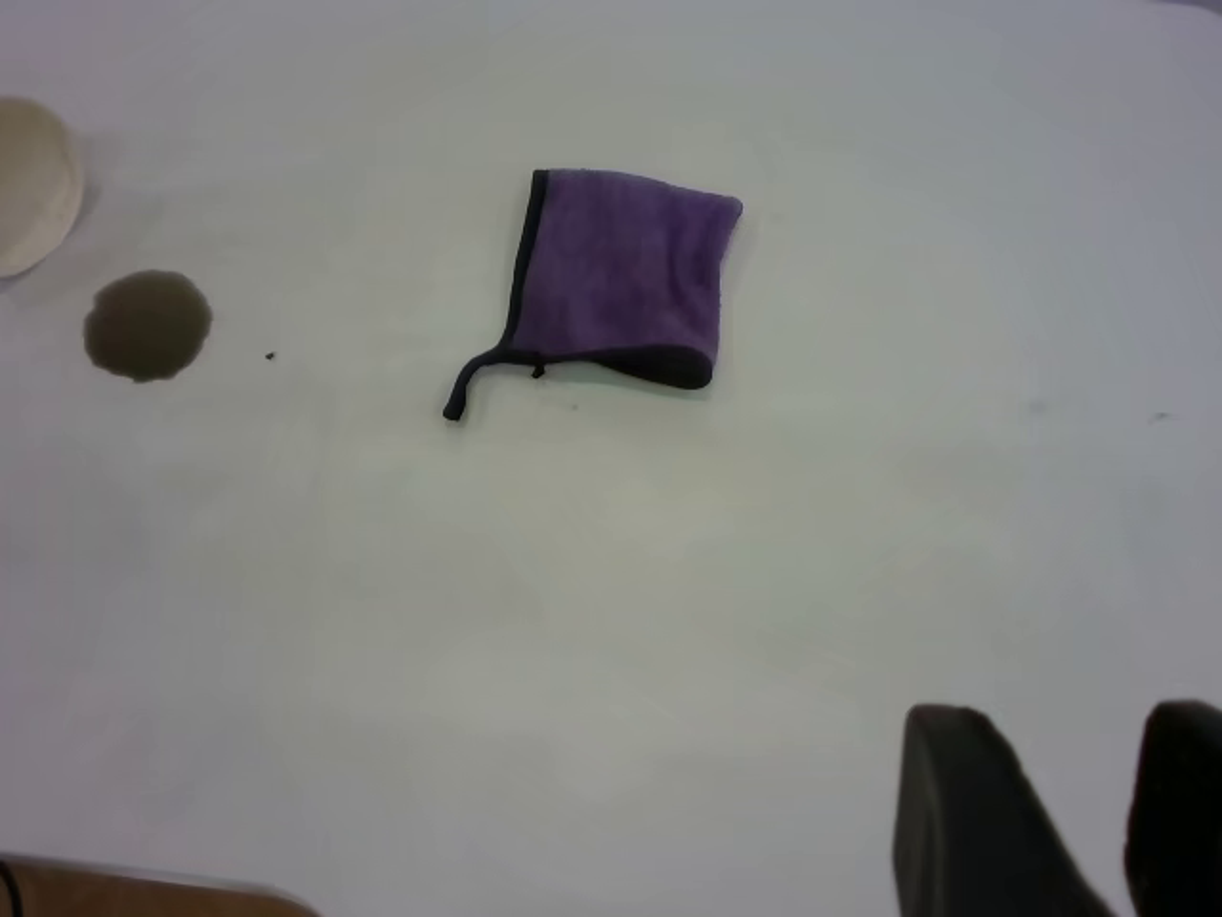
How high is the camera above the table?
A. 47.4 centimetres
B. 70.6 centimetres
A. 47.4 centimetres

